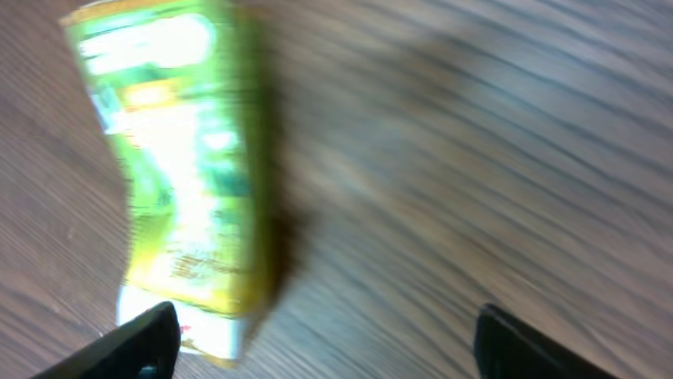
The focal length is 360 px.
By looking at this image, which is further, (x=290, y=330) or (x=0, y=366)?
(x=0, y=366)

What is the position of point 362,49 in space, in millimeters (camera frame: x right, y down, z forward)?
(9, -52, 133)

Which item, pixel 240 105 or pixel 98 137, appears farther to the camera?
pixel 98 137

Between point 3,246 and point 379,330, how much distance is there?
0.221 metres

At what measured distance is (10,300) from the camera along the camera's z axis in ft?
0.694

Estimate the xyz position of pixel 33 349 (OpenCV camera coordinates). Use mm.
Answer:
(-188, 99, 215)

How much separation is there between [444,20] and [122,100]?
117mm

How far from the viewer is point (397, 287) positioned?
0.148 metres

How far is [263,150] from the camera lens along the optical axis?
15.0 centimetres

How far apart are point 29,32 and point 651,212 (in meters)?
0.270

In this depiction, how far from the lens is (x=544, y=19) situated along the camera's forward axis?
0.386 ft

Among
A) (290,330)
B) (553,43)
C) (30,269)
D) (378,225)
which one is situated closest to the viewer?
(553,43)

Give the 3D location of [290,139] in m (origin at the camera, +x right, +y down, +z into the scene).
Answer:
(-0.019, -0.020, 0.147)

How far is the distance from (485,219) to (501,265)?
0.019m

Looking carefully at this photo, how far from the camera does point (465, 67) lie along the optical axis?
0.413 ft

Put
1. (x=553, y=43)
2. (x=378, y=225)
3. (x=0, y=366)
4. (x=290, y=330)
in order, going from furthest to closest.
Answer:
(x=0, y=366), (x=290, y=330), (x=378, y=225), (x=553, y=43)

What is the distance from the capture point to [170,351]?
8.9cm

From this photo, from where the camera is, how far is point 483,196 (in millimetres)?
133

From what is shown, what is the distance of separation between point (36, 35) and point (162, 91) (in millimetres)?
105

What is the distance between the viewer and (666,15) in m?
0.110

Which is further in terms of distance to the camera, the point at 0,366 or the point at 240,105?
the point at 0,366

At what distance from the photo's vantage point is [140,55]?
0.119 metres

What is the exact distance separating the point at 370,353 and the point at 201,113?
121 millimetres
